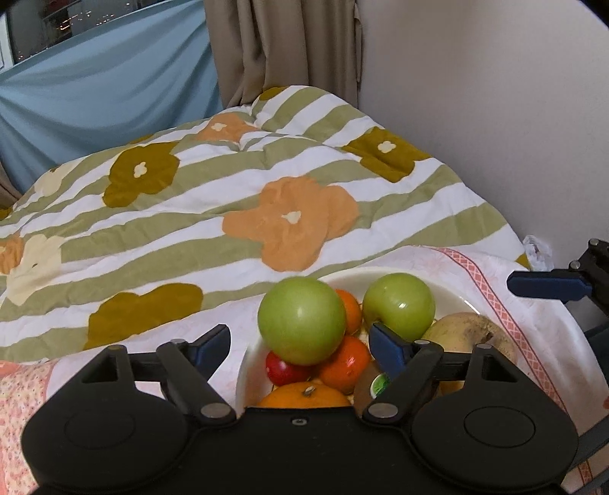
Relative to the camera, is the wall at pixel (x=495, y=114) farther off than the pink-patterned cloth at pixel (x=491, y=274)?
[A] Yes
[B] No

A

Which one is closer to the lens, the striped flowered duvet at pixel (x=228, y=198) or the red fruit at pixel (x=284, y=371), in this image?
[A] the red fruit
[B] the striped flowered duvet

A

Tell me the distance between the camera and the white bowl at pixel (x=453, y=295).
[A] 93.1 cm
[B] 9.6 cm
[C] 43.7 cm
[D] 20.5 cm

D

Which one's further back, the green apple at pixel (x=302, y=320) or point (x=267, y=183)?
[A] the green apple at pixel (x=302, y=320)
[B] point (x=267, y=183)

B

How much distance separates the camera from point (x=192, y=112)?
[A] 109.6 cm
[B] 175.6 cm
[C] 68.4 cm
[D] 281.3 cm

A

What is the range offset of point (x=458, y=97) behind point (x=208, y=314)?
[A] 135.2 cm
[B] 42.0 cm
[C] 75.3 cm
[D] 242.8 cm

B

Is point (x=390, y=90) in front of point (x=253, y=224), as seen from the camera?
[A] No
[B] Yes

A

